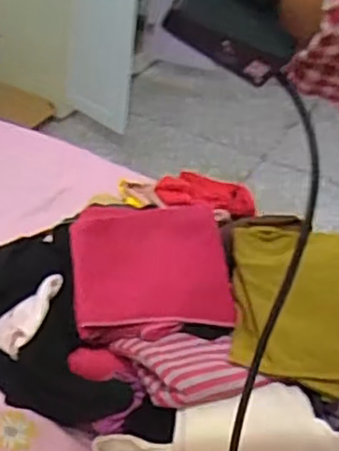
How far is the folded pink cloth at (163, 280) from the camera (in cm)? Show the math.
Edges: (73, 272), (228, 272)
True span ~ 23.3 cm
Apparent span = 228 - 73 = 155 px
Focal length ~ 660 px
Depth = focal length * true span / apparent span = 660 * 23.3 / 155 = 99.2 cm
